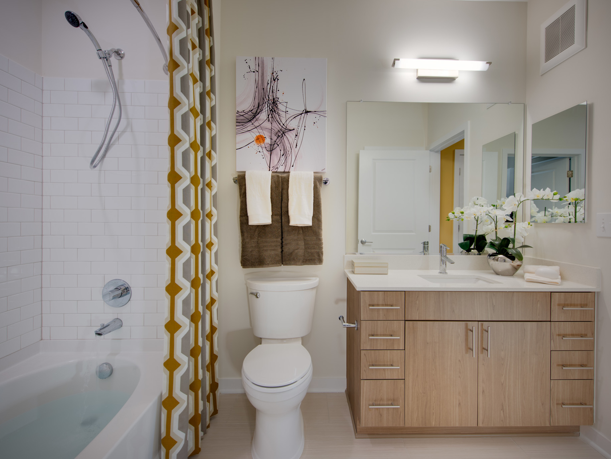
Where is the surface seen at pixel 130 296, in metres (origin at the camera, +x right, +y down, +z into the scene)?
(-0.96, 0.37, 1.44)

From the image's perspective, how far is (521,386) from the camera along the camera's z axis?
4.55 ft

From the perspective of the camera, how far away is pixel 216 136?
156 centimetres

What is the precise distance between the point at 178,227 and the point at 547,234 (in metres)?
2.07

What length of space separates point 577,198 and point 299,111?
163 centimetres

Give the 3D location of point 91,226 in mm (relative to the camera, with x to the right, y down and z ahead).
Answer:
(-1158, -19, 1414)

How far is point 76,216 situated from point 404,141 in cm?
199

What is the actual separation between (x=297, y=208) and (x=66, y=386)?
4.85 ft

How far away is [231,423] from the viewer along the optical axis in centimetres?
152

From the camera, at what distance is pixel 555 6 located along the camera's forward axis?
1.65m

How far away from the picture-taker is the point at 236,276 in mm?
1797

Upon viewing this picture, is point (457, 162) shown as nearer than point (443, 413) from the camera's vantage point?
No

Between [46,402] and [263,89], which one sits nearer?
[46,402]

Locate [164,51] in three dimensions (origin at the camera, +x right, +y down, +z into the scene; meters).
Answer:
(-0.67, -0.83, 1.24)

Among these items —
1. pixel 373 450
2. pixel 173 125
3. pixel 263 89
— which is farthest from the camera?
pixel 263 89

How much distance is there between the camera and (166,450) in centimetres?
106

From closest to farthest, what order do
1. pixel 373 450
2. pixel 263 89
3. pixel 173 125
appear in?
1. pixel 173 125
2. pixel 373 450
3. pixel 263 89

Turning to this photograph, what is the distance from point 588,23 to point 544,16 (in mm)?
346

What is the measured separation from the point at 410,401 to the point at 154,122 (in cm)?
198

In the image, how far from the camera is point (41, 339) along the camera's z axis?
1367 mm

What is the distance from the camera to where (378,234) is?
71.9 inches

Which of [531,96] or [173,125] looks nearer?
[173,125]

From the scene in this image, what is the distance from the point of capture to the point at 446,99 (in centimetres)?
185
